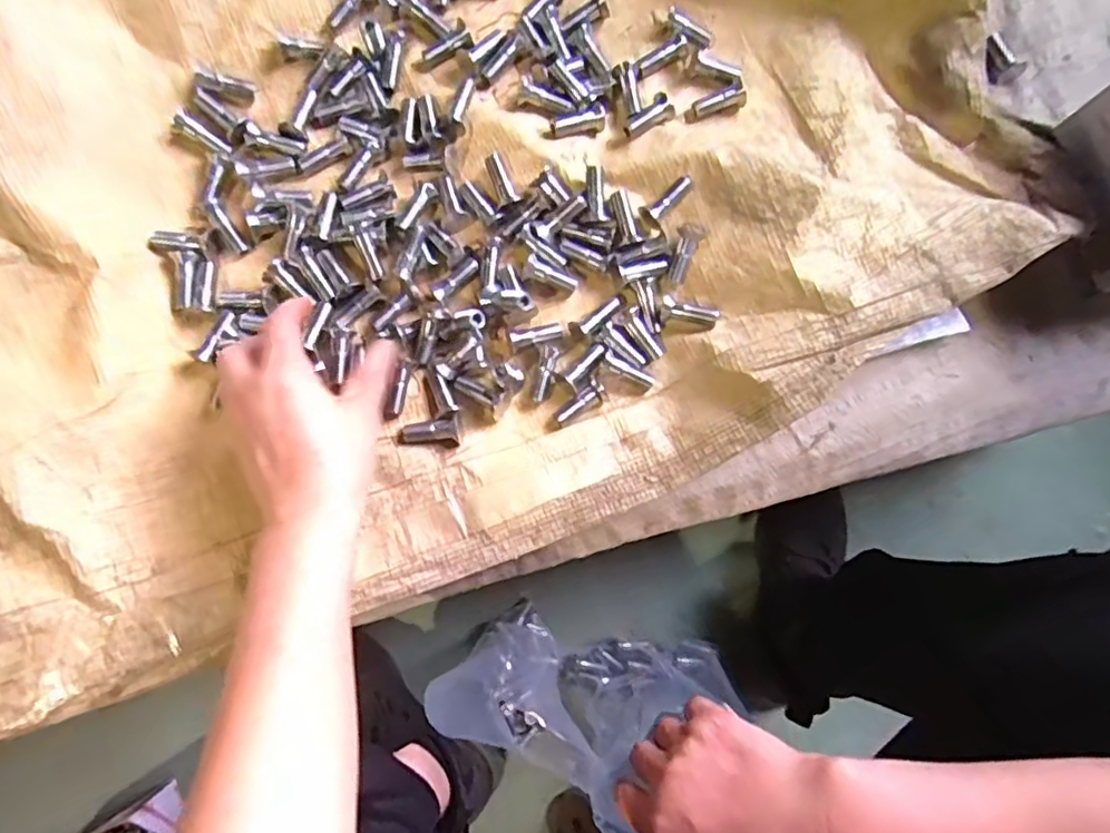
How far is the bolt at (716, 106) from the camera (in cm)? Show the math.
Edge pixels: (684, 115), (747, 93)
Physical span ≈ 4.6 cm
Span in the image = √((747 - 684)² + (115 - 93)²) = 67 px
Focal length ≈ 650 px
Depth = focal length × physical span / span in the image = 650 × 4.6 / 67 = 44.6 cm
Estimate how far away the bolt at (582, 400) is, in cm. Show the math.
Edge pixels: (558, 426), (602, 385)
Physical span ≈ 3.7 cm
Span in the image = √((602 - 558)² + (426 - 385)²) = 60 px
Depth = focal length × physical span / span in the image = 650 × 3.7 / 60 = 40.1 cm
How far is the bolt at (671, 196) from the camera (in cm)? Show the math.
Edge pixels: (650, 218), (691, 179)
Physical span ≈ 3.6 cm
Span in the image = √((691 - 650)² + (218 - 179)²) = 57 px
Depth = focal length × physical span / span in the image = 650 × 3.6 / 57 = 41.1 cm
